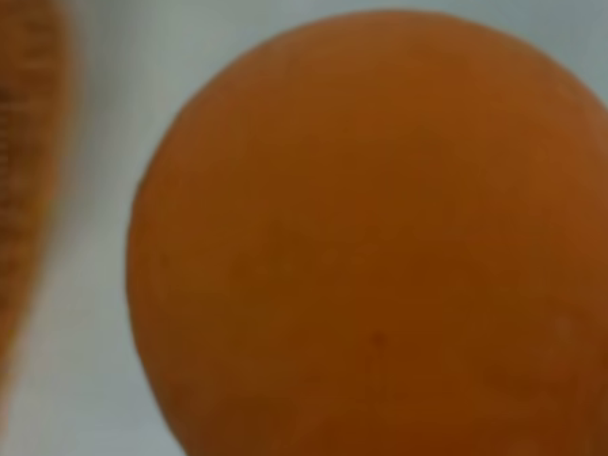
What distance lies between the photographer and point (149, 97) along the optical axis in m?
0.349

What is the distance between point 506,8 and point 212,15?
12.1 centimetres

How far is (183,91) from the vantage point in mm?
348

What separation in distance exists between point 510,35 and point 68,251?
204 millimetres

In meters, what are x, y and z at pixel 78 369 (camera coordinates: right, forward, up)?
(-0.096, 0.352, -0.060)

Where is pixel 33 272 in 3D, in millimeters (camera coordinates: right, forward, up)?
(-110, 343, -18)

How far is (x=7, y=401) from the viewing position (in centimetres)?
35.4

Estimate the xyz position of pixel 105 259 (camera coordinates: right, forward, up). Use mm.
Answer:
(-83, 351, -14)

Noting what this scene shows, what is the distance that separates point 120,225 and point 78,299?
0.036 m

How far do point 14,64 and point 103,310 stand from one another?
10.7cm

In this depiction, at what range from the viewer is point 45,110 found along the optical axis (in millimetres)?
344

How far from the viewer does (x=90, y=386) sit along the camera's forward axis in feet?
1.155

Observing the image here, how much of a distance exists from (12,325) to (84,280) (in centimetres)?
3.3

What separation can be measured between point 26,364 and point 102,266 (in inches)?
2.07

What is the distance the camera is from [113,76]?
35.0 centimetres

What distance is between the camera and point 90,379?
352 millimetres

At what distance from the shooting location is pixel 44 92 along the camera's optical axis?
1.131 feet

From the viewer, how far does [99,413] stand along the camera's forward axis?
0.352 m
